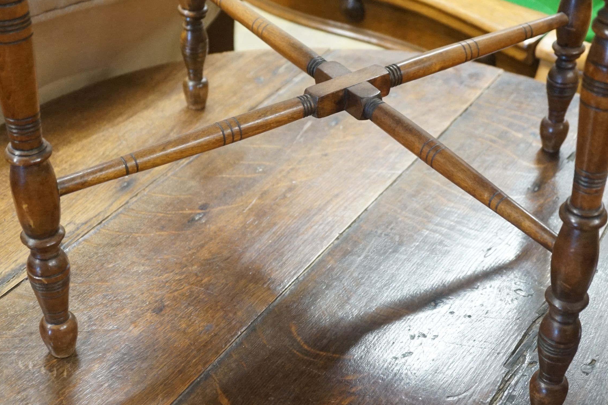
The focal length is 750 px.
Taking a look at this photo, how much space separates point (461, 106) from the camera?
112cm

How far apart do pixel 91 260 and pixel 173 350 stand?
6.7 inches

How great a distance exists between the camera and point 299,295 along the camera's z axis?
2.69ft

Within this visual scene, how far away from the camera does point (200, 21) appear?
3.47ft

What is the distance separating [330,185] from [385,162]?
0.30 ft

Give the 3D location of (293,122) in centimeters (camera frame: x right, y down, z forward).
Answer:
(-1, -11, 102)

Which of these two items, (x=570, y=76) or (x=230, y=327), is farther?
(x=570, y=76)

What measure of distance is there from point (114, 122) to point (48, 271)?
0.43 metres

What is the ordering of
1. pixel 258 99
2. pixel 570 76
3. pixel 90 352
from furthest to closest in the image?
pixel 258 99, pixel 570 76, pixel 90 352

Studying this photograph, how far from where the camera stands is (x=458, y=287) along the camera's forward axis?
0.82 metres

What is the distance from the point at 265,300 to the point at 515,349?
0.26 metres

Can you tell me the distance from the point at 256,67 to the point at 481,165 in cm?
42

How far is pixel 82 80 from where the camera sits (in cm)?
117

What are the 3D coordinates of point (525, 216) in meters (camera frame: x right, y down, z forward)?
(0.20, 0.01, 0.69)

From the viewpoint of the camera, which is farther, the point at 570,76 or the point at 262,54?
the point at 262,54

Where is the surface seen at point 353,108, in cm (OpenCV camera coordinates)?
(5, -10, 83)

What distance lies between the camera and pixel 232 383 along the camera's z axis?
721mm

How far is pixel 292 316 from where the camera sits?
0.80m

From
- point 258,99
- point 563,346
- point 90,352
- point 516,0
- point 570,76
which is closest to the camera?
point 563,346

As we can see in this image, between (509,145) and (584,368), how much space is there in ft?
1.30

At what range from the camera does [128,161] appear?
72cm

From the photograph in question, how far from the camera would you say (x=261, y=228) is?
35.8 inches

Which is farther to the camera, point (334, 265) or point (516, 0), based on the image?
point (516, 0)
